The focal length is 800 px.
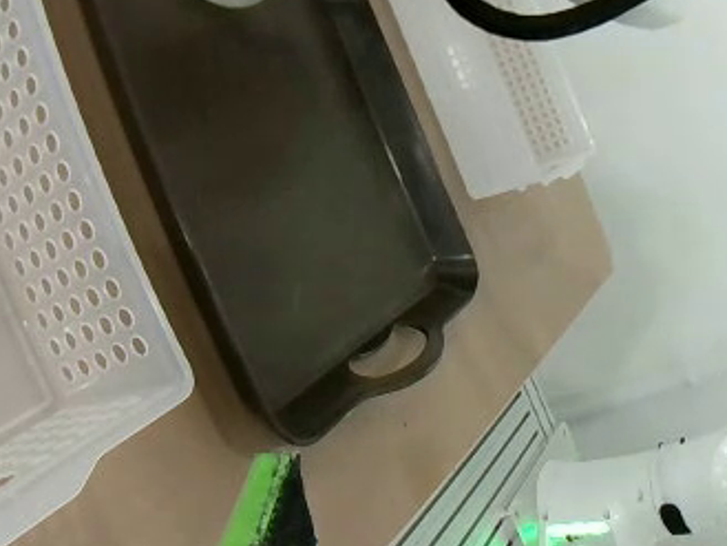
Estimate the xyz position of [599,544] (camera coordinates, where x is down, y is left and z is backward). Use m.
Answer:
(0.337, -0.279, -0.912)

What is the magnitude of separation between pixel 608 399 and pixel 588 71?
0.793 m

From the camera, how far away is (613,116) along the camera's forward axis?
163.9 cm

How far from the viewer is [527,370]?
0.717 metres

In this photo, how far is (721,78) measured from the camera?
4.943 ft

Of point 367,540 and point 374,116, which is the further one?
point 374,116

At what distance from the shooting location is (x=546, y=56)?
2.723 ft

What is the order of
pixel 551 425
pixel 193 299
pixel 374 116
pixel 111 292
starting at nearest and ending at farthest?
pixel 111 292, pixel 193 299, pixel 374 116, pixel 551 425

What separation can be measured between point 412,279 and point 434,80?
0.709 ft

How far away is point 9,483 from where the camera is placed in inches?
9.26

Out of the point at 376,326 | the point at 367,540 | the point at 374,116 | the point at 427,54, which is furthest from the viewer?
the point at 427,54

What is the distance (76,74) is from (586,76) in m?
1.429

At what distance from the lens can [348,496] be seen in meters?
0.467

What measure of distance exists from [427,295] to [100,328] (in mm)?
332

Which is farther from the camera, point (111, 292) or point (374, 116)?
point (374, 116)

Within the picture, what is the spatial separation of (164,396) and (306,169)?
0.868ft

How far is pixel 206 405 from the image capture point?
1.312 ft

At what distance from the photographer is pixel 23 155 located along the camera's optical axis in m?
0.298

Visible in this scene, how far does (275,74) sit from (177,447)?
26.2 cm

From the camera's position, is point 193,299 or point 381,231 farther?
point 381,231

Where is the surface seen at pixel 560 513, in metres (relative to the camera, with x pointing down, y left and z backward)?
(0.298, -0.233, -0.931)

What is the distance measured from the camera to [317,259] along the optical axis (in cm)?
50.5

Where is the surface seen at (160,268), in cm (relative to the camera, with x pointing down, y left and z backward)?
(-0.1, 10.5, -40.3)
